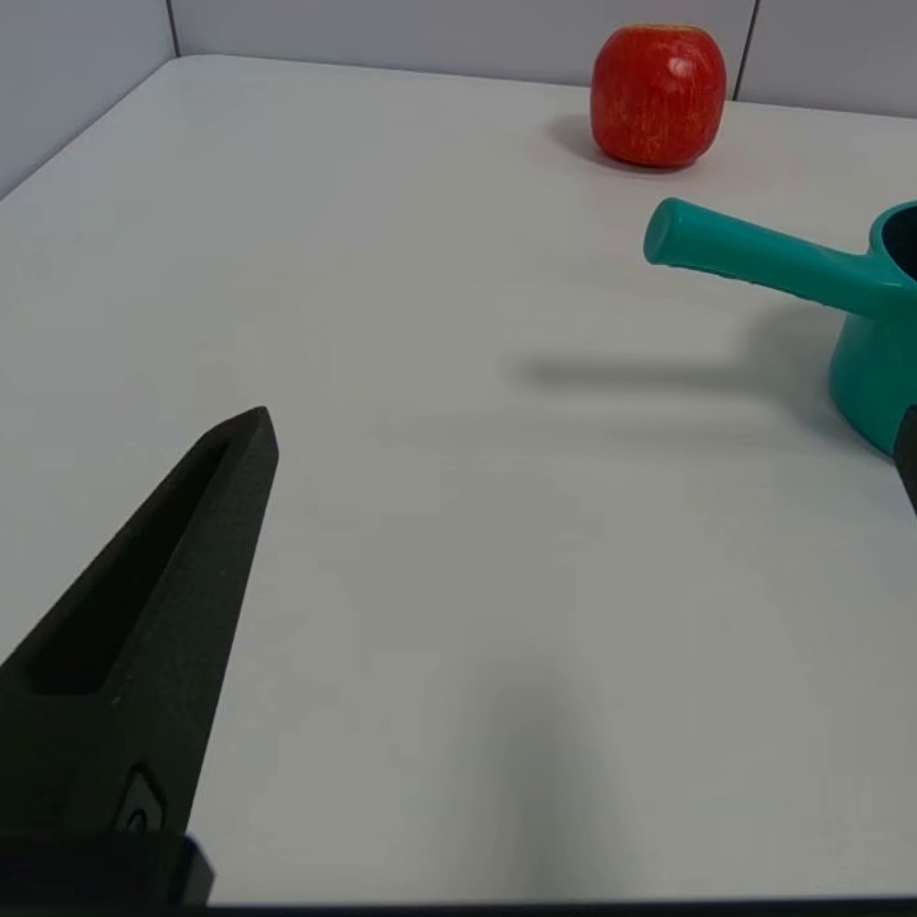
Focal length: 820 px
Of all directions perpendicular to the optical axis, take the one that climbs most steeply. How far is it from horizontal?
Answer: 49 deg
